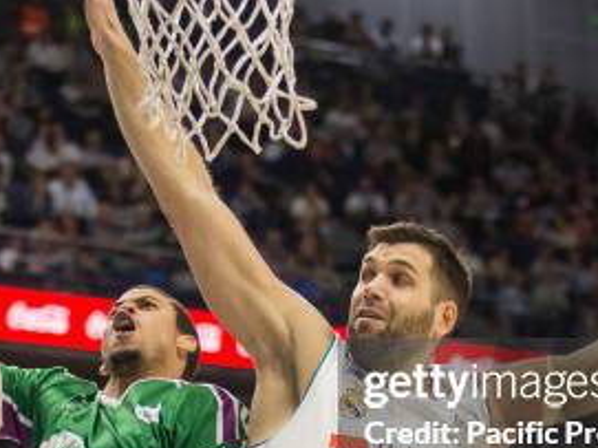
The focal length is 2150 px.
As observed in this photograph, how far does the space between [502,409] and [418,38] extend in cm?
1693

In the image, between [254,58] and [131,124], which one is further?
[254,58]

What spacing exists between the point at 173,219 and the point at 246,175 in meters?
13.2

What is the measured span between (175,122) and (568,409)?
119cm

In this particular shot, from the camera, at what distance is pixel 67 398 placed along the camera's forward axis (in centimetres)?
462

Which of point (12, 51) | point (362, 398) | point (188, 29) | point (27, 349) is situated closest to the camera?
point (362, 398)

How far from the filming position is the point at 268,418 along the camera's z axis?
3988mm

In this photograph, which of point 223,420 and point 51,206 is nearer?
point 223,420

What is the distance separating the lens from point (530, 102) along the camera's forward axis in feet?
66.7

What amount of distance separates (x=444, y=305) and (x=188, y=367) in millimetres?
925

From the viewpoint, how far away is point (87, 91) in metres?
17.6

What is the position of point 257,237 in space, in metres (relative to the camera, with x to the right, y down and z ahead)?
(-0.32, 0.10, 16.48)

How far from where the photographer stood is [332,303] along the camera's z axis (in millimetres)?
15397

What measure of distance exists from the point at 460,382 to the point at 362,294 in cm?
28

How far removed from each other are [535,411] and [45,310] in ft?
34.9

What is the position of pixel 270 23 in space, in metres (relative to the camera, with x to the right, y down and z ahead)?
(-0.07, -0.50, 5.37)

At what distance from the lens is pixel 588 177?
19859 millimetres

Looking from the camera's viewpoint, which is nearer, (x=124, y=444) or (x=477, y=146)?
(x=124, y=444)

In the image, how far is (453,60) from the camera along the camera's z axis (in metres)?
20.4

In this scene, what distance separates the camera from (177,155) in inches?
168

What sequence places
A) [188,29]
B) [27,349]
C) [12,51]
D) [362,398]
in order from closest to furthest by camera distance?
[362,398] < [188,29] < [27,349] < [12,51]

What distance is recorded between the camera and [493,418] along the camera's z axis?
4.13 m

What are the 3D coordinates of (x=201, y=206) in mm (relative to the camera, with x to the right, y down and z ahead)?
(-181, -33, 4016)
